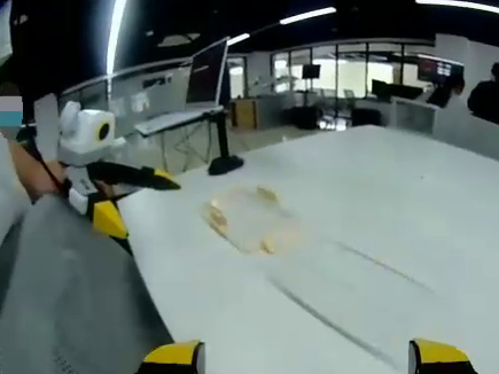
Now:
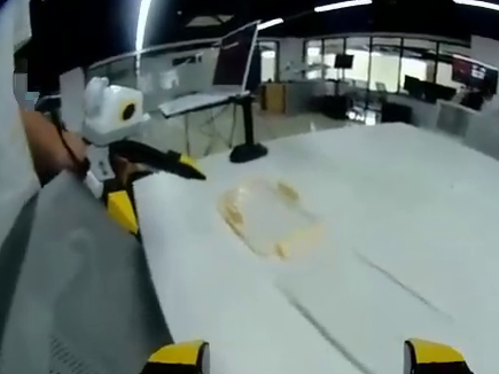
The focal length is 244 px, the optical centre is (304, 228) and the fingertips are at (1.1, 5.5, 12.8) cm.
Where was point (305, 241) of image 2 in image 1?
[288, 237]
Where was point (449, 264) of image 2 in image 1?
[429, 246]
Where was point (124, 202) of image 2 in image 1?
[110, 210]
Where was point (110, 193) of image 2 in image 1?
[96, 203]
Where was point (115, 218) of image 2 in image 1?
[102, 229]
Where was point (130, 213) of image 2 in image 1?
[117, 220]
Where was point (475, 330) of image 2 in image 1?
[465, 303]
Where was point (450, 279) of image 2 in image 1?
[432, 259]
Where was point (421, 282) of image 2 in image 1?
[405, 264]
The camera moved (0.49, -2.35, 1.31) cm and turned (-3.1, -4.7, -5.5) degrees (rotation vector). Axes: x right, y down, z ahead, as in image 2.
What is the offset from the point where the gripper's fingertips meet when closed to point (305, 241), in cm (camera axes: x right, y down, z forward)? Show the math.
Match in image 1: (288, 237)
Lens distortion: small
Without the rotation = (288, 237) rotated by (3.1, 4.7, 5.5) degrees = (308, 223)
Parallax in y = 223 - 241 = -18 px
Pixels from centre = 223 - 228 = -5 px
Depth = (focal length * move down - pixels from centre * move ahead) / parallax = (244 * (-2.35) - (-5) * 1.31) / (-18) = (-573.4 - (-6.55)) / (-18) = -566.85 / (-18) = 31.5 cm
Right of the camera = (x - centre x) * depth / focal length = (305 - 304) * 31.5 / 244 = 0.1 cm
Down from the camera = (y - centre y) * depth / focal length = (241 - 228) * 31.5 / 244 = 1.7 cm
Offset = (right, down, depth) - fingertips = (0.1, 1.7, 31.5) - (1.1, 5.5, 12.8) = (-1.0, -3.8, 18.7) cm
Between the fingers? no
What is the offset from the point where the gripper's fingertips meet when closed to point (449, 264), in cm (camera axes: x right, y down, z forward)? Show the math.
Match in image 1: (429, 246)
Lens distortion: too large to triangulate
Estimated depth: about 28.6 cm
Right of the camera: about 19.7 cm
Down from the camera: about 4.8 cm
Offset = (right, down, depth) - fingertips = (19.7, 4.8, 28.6) - (1.1, 5.5, 12.8) = (18.6, -0.7, 15.8) cm
Between the fingers? no
